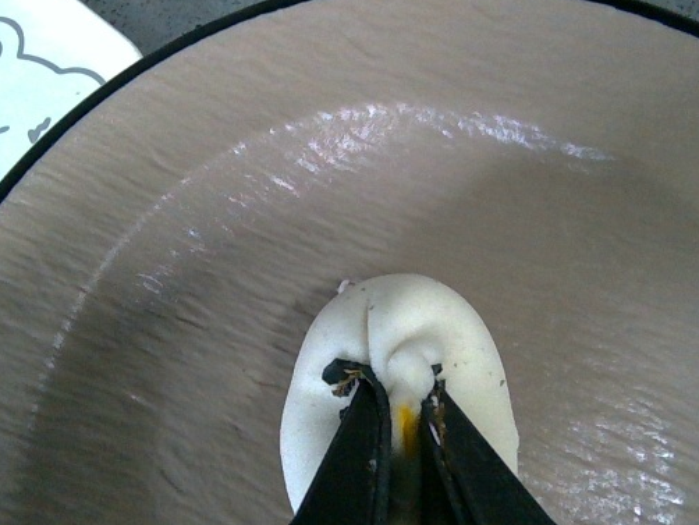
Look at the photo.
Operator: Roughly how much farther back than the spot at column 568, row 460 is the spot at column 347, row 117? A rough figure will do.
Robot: 0.02 m
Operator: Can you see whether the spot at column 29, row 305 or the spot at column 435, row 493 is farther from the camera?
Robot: the spot at column 29, row 305
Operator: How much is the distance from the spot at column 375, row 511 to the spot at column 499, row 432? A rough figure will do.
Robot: 0.04 m
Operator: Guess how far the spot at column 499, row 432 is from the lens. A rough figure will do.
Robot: 0.10 m
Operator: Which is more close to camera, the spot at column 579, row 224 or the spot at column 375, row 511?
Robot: the spot at column 375, row 511
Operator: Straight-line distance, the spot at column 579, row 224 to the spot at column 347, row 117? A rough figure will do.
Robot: 0.06 m
